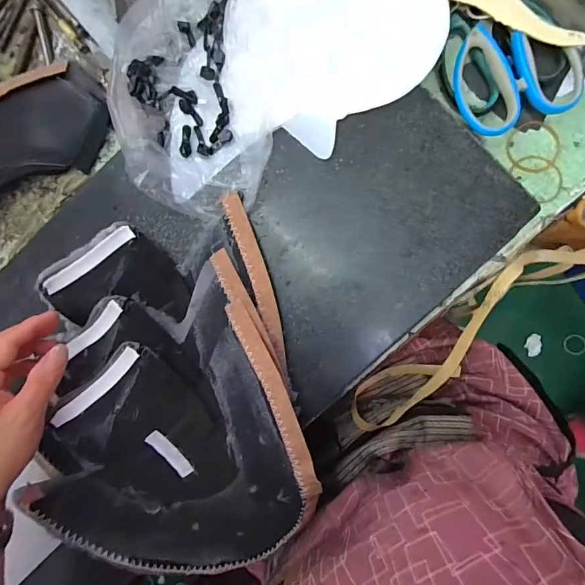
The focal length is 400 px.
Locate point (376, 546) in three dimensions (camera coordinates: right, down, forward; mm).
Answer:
(52, 155, 242)

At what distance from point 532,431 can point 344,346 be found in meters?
0.214

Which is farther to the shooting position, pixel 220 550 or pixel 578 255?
pixel 578 255

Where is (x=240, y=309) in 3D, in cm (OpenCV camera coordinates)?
(-4.3, 1.4, 33.1)

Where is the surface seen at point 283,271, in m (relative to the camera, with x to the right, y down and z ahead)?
(-0.008, -0.019, 0.362)

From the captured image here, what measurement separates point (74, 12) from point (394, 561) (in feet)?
1.714

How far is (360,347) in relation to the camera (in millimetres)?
354

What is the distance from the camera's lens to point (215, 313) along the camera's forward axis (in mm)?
338

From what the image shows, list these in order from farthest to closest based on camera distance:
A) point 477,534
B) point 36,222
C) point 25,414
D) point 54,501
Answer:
point 36,222 > point 54,501 > point 25,414 > point 477,534

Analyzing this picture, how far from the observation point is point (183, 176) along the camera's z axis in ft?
1.193

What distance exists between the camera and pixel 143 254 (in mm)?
346

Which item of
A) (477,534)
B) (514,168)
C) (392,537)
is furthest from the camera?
(514,168)

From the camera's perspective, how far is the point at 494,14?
1.099 feet

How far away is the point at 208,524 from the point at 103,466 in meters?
0.103

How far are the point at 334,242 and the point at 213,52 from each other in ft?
0.670

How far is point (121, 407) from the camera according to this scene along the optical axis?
1.071 ft

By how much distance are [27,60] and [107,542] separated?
0.477 m

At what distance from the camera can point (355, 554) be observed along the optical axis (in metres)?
0.248

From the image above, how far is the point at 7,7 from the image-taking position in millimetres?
408

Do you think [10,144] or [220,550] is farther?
[10,144]

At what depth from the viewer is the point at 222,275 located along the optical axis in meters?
0.343

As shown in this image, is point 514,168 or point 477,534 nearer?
point 477,534

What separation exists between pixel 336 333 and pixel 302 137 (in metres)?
0.176
